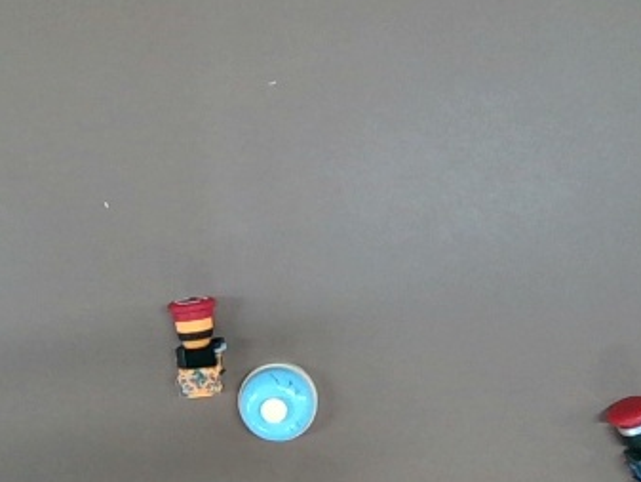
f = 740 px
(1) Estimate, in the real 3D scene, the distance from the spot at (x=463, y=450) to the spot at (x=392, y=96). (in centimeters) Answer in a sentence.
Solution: The segment joining the spot at (x=463, y=450) and the spot at (x=392, y=96) has a length of 29.2 centimeters.
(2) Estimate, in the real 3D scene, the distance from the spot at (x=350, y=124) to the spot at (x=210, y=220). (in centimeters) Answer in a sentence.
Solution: The segment joining the spot at (x=350, y=124) and the spot at (x=210, y=220) has a length of 13.7 centimeters.
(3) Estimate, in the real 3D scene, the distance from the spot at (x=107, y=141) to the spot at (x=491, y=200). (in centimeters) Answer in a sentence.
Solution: The segment joining the spot at (x=107, y=141) and the spot at (x=491, y=200) has a length of 31.4 centimeters.
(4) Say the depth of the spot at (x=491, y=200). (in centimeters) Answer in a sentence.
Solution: The spot at (x=491, y=200) sits 59.4 centimeters from the camera.
